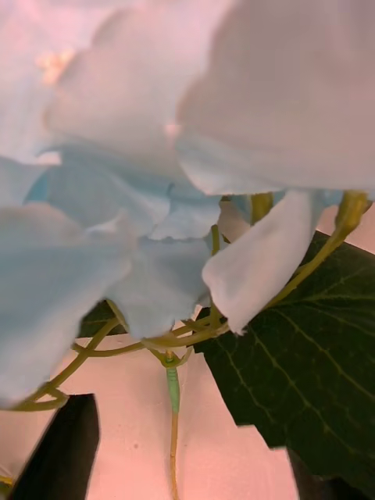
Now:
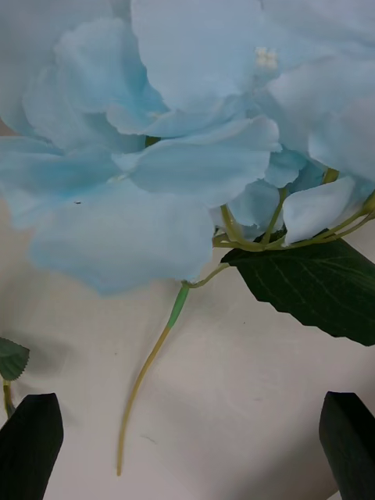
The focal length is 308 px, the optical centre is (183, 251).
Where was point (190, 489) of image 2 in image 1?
out of view
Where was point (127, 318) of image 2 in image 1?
[129, 408]
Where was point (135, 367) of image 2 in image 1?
[162, 457]
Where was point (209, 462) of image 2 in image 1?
out of view
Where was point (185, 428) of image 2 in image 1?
out of view
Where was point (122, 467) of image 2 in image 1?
out of view
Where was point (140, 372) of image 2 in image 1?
[170, 460]
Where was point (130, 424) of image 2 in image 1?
out of view
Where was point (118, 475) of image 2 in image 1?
out of view
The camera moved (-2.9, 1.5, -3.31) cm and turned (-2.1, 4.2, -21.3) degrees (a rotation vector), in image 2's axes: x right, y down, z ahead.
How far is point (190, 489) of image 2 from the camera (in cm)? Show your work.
Same point in image 1: out of view, so can't triangulate
Depth: about 21.9 cm
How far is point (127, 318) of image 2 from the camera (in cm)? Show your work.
Same point in image 1: (129, 408)
Lens distortion: small
Corrected for the turn = (129, 408) rotated by (2.1, -4.2, 21.3) degrees = (55, 363)
Shift in x = 55 - 127 = -72 px
Pixels from centre = 55 - 183 = -128 px
Depth = (focal length * move right - pixels from centre * move ahead) / shift = (308 * (-2.9) - (-128) * (-3.31)) / (-72) = (-893.2 - 423.68) / (-72) = -1316.88 / (-72) = 18.3 cm
